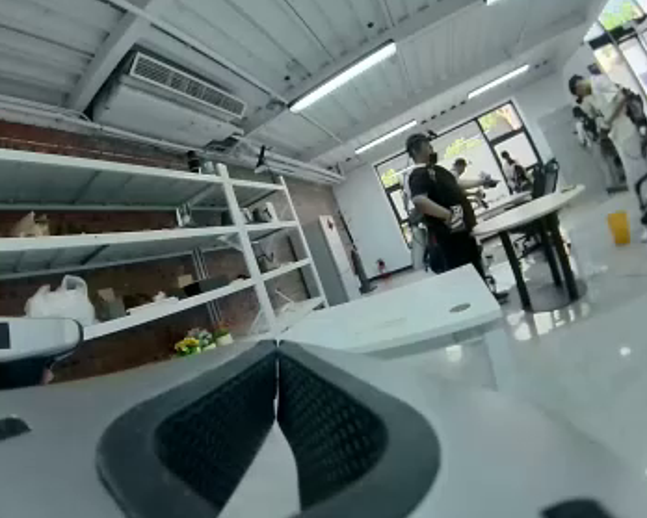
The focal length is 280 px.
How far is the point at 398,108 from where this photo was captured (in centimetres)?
423.6

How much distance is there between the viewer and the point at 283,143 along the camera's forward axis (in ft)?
14.332

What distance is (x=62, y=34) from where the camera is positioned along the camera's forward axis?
100.4 cm

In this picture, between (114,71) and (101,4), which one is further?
(114,71)

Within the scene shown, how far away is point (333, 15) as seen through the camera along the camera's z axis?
1.983 meters

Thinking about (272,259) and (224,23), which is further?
(272,259)

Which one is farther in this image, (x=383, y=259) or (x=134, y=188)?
(x=383, y=259)

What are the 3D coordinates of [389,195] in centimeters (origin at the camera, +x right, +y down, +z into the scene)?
(142.1, -130.7, 585.8)

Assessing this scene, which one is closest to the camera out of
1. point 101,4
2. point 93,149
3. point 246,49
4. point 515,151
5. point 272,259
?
point 101,4

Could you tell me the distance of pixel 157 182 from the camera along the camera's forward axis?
1.712 meters

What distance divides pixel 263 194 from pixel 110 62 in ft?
6.539

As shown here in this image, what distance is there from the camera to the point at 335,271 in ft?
12.812

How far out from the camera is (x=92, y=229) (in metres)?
1.609

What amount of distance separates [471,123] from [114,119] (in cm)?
634.0

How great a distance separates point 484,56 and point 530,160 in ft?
8.603

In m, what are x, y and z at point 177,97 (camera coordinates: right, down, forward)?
(-1.250, -1.387, 1.954)

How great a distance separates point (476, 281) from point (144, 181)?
1.947 meters

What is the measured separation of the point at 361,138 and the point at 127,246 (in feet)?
15.535

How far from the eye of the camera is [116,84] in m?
1.465

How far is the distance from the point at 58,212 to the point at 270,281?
2.412 meters

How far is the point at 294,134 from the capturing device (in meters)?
4.198

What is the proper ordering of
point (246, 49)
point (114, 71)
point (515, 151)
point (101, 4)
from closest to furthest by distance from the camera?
point (101, 4) → point (114, 71) → point (246, 49) → point (515, 151)

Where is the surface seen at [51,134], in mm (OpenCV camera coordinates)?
(-2069, -879, 1393)
